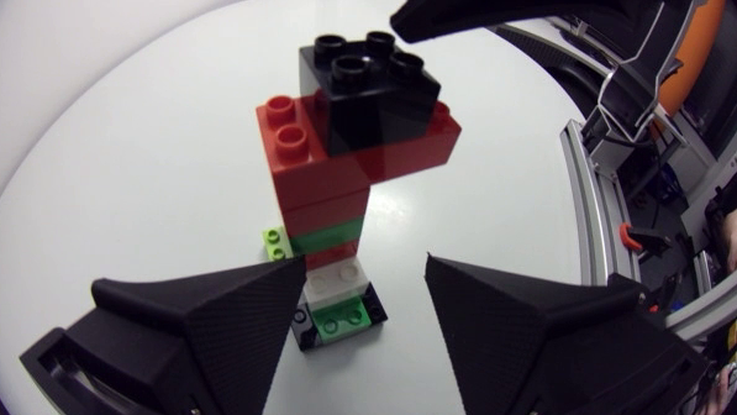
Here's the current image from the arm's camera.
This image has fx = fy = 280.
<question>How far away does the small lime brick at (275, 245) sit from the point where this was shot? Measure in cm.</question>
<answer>19.5 cm</answer>
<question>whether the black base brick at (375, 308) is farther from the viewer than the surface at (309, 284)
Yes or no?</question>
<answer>Yes</answer>
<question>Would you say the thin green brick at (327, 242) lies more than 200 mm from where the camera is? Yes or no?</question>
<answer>No</answer>
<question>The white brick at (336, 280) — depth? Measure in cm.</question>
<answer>13.6 cm</answer>
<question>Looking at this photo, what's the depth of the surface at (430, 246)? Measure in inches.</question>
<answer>9.4 in</answer>
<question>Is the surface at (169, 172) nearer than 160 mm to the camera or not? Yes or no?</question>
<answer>No</answer>
